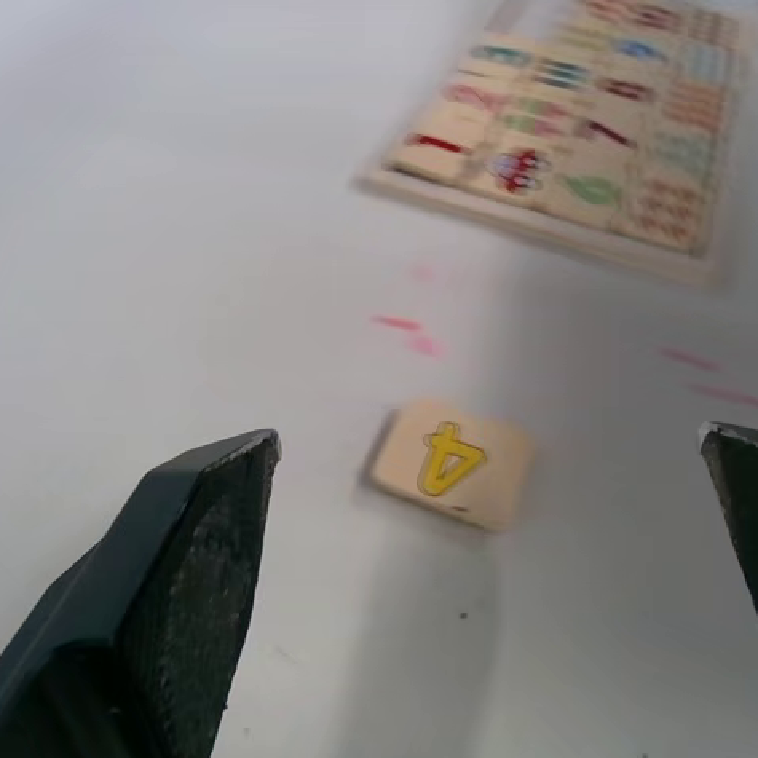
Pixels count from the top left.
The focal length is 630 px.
**How much jaw opening does the tile require? Measure in centimeters.**
roughly 3.7 centimetres

**The tile — depth? Measure in centimeters.**
roughly 15.9 centimetres

